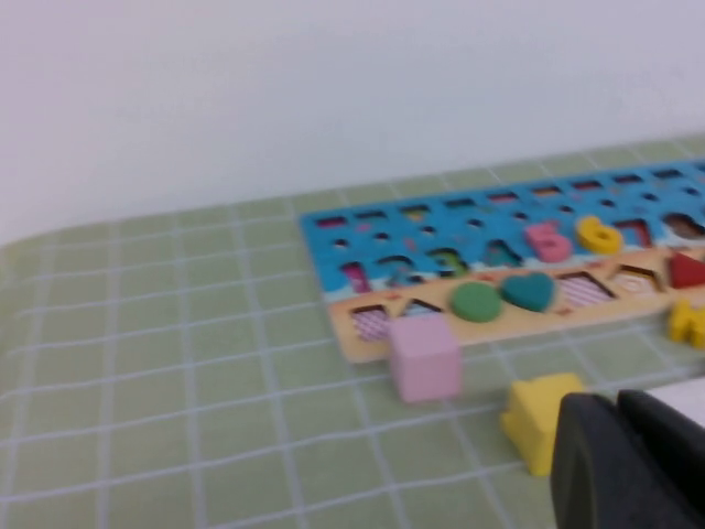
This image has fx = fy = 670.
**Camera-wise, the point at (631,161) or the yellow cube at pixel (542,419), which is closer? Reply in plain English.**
Out of the point at (631,161) and the yellow cube at pixel (542,419), closest to the camera is the yellow cube at pixel (542,419).

